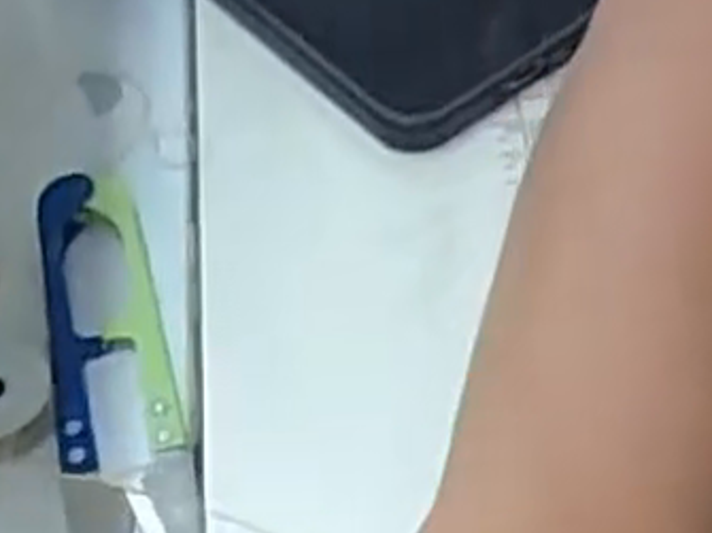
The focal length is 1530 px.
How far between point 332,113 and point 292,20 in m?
0.03

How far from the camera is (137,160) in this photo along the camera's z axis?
0.39 metres

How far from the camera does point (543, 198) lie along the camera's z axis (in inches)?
12.10

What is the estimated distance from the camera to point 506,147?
0.38 m

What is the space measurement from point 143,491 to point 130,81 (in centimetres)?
12.6

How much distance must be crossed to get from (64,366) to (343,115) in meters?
0.10

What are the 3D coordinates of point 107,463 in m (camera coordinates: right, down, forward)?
(-0.053, 0.042, 0.331)

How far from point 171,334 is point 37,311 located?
31 millimetres

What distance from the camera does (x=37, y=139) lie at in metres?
0.39

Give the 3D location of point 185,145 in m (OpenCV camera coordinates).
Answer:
(-0.043, -0.031, 0.393)

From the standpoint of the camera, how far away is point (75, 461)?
13.01 inches

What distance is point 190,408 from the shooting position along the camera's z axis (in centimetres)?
33.9

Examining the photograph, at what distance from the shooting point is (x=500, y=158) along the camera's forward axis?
1.240 ft

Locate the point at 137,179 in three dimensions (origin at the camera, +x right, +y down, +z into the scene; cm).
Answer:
(-5.5, -2.2, 38.6)

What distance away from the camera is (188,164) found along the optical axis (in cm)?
38.9

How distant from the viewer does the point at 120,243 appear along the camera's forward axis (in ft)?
1.22
